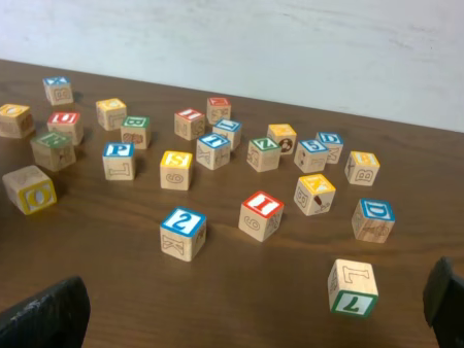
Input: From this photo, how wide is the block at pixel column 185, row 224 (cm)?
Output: About 3.9 centimeters, judging by the image.
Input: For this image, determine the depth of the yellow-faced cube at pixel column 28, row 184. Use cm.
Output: Approximately 29.4 centimeters.
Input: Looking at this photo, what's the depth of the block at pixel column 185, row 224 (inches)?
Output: 11.0 inches, roughly.
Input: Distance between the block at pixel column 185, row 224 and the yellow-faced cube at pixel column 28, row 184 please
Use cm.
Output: approx 14.7 centimeters
